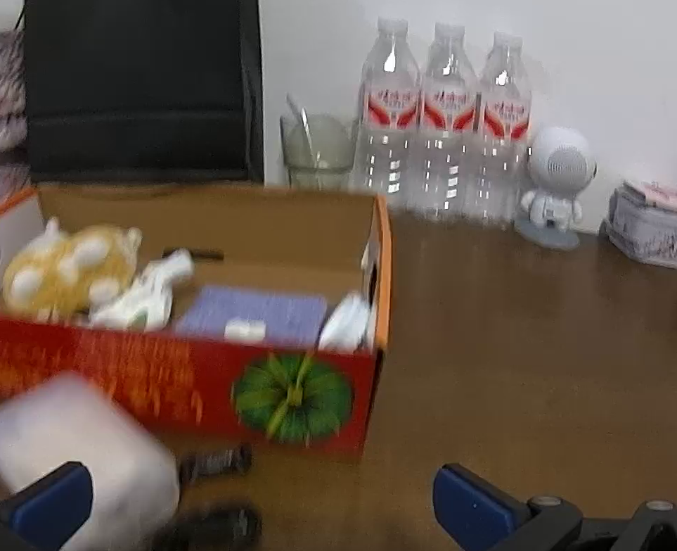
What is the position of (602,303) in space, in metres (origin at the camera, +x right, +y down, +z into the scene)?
(0.249, 0.019, 0.447)

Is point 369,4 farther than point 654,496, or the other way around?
point 369,4

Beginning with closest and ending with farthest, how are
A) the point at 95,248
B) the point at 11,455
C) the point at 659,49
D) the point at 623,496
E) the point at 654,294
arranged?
the point at 11,455 < the point at 623,496 < the point at 95,248 < the point at 654,294 < the point at 659,49

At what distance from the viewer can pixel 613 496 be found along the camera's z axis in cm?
24.2

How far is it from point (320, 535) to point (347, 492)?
0.03 meters

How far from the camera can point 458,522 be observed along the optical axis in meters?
0.11

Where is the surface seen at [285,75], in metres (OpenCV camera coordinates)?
(-0.056, -0.234, 0.578)

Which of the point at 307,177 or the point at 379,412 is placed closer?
the point at 379,412

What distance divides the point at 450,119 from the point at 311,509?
43.5cm

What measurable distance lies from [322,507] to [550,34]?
1.846ft

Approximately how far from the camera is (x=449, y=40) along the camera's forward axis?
519mm

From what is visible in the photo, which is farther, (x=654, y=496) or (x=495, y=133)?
(x=495, y=133)

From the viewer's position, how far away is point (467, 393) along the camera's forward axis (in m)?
0.32

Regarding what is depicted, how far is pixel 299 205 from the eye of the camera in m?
0.43

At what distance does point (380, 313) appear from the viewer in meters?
0.25

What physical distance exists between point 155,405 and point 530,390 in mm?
234

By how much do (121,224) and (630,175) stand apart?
60.5 centimetres

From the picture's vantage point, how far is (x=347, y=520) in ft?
0.73

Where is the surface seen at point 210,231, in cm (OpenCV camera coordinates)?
(-11.1, -3.9, 45.0)

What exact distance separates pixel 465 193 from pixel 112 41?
0.42 metres

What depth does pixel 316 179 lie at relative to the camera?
566 mm

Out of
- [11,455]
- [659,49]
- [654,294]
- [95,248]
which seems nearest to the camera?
[11,455]

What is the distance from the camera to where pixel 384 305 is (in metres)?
0.26
